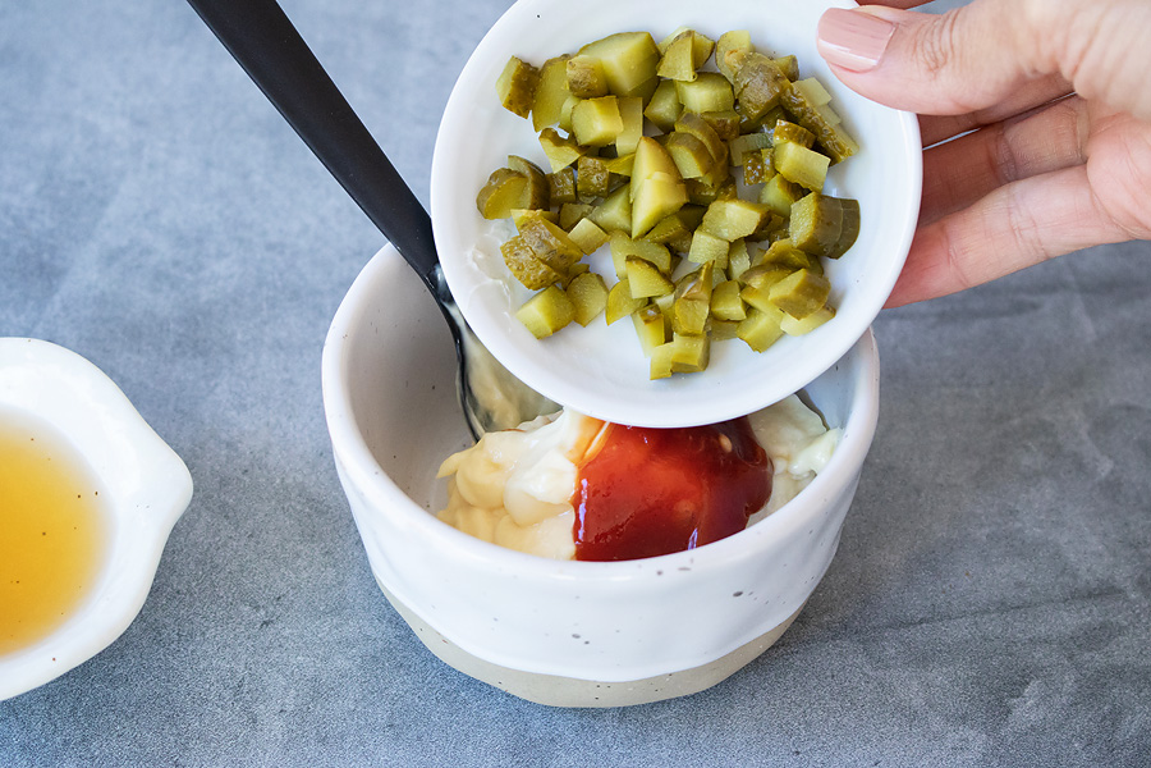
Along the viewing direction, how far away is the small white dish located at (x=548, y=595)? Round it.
Around 13 inches.
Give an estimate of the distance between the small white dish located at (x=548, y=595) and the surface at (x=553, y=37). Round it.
~5 inches
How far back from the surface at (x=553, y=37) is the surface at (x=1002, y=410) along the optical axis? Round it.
Something like 3 inches.
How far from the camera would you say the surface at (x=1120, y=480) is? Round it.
About 17 inches.
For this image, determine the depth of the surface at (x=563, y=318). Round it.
Close to 14 inches.
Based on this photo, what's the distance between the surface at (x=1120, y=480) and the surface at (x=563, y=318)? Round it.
The distance is about 6 inches.
